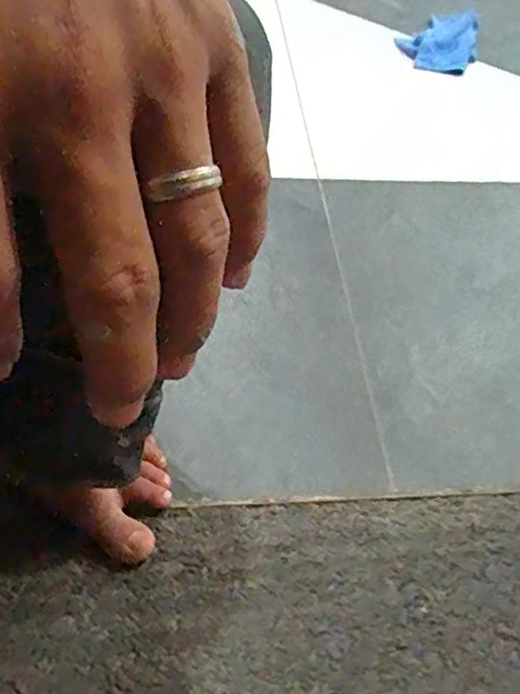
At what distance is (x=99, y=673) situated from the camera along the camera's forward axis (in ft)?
1.40

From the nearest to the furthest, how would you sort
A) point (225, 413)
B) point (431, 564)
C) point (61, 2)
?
point (61, 2) < point (431, 564) < point (225, 413)

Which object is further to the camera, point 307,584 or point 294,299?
point 294,299

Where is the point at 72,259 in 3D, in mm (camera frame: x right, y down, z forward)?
(-40, -18, 133)

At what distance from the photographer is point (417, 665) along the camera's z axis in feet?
1.45

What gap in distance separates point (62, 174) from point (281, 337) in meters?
0.56

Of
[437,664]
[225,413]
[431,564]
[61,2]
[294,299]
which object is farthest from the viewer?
[294,299]

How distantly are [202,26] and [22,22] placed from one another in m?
0.04

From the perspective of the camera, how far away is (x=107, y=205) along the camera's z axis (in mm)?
131

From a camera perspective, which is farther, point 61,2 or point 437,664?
point 437,664

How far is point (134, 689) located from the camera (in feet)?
1.38

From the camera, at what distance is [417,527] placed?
0.52m

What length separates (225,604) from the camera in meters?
0.47

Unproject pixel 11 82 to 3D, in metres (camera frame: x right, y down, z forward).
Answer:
(-0.046, -0.049, 0.117)

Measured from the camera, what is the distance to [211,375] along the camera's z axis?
0.63m

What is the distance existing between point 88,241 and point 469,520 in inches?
19.00

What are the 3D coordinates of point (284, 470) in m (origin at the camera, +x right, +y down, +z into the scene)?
(0.022, 0.110, 0.555)

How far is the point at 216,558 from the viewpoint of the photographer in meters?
0.49

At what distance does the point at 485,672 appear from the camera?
1.437 feet

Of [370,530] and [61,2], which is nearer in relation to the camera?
[61,2]

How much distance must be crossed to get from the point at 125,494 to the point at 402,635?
0.24m

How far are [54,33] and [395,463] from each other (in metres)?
0.51

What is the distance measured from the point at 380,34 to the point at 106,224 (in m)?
1.39
